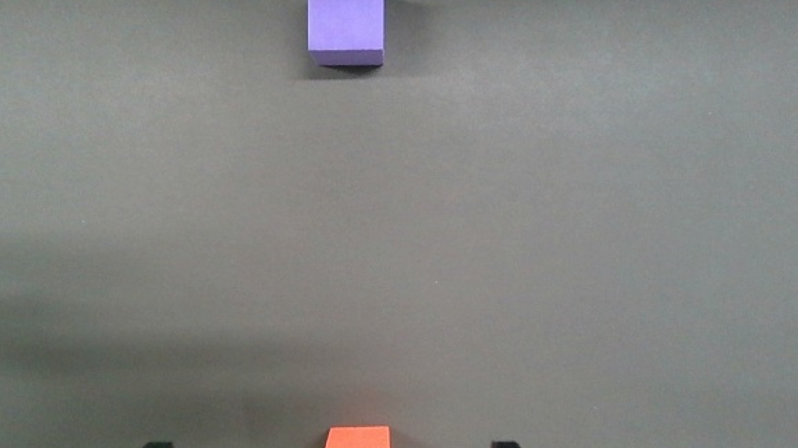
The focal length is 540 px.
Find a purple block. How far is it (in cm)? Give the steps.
Location: (346, 2)
Opposite edges: (308, 18), (383, 18)
Size in pixels = 383 - 308 = 75 px
Real size: about 6.1 cm
Distance = focal length * real size / size in pixels = 540 * 6.1 / 75 = 43.9 cm
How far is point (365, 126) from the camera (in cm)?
50.4
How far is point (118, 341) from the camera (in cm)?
55.3
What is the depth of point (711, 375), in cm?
52.1
